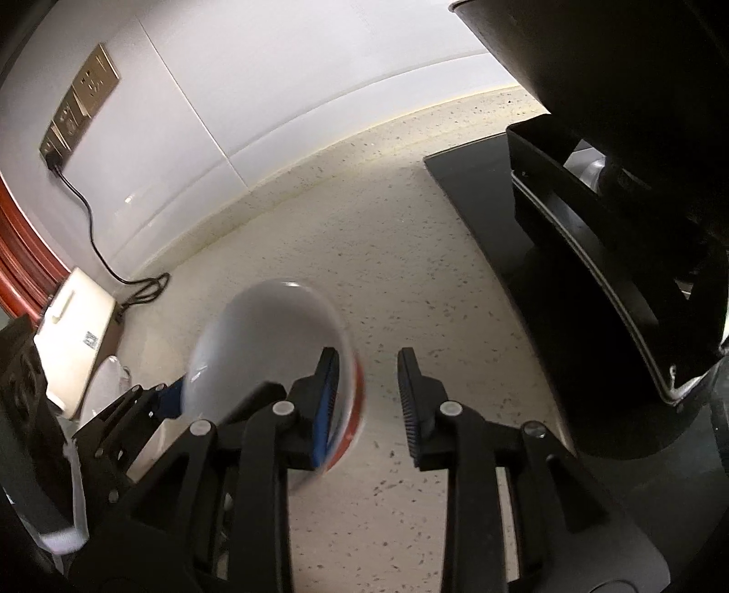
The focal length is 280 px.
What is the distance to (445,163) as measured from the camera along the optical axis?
257mm

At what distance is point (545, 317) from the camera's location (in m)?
0.132

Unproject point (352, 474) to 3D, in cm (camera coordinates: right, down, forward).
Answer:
(-0.8, 9.9, 12.7)

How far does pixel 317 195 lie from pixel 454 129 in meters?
0.200

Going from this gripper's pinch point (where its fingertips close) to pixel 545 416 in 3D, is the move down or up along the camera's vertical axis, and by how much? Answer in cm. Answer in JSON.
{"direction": "down", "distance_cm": 2.6}

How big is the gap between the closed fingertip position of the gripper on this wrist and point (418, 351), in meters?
0.040

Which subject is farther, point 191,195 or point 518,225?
point 191,195

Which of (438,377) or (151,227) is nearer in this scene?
(438,377)

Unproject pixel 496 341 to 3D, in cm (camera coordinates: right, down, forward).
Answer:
(7.1, 2.8, 14.1)

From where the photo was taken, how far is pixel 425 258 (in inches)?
7.85

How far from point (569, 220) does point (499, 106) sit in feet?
0.827

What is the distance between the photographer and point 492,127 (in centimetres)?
28.9

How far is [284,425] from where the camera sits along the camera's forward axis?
0.071 metres

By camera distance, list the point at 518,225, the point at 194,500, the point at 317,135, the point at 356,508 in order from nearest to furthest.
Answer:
the point at 194,500 → the point at 356,508 → the point at 518,225 → the point at 317,135

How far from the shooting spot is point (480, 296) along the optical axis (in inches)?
6.39

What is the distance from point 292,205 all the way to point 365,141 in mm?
126

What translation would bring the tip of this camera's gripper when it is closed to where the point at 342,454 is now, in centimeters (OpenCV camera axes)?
(-1.5, 5.3, 0.5)

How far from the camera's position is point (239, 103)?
26.9 centimetres

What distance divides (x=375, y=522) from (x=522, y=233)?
198 mm

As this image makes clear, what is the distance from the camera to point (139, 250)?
15.50 inches

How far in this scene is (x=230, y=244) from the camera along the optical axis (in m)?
0.357

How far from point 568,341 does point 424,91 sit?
0.327m

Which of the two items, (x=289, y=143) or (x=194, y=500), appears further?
(x=289, y=143)

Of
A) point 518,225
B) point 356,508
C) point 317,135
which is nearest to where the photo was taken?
point 356,508

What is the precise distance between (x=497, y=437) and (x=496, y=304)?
0.328 feet

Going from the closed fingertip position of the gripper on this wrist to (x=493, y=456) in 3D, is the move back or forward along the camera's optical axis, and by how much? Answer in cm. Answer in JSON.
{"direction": "back", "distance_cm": 7.3}

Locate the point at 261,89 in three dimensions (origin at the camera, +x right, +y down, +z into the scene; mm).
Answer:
(-130, -245, 261)
